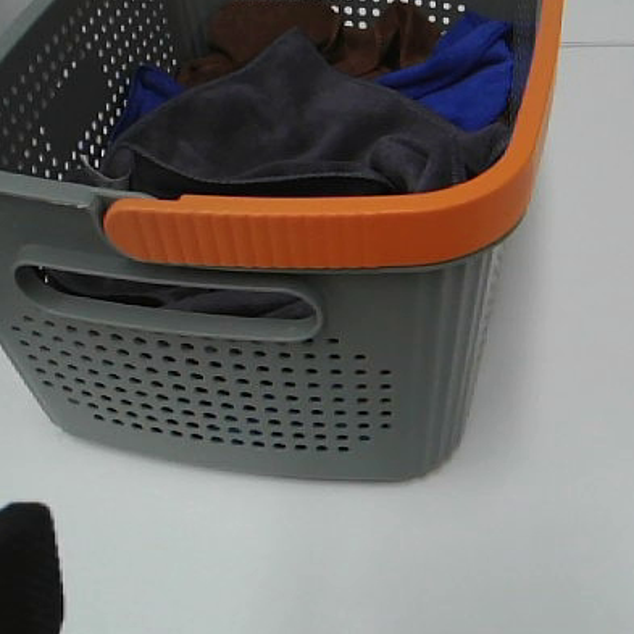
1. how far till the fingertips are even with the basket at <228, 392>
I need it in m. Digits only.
0.220
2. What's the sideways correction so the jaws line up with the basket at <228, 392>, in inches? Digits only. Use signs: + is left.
+2.4
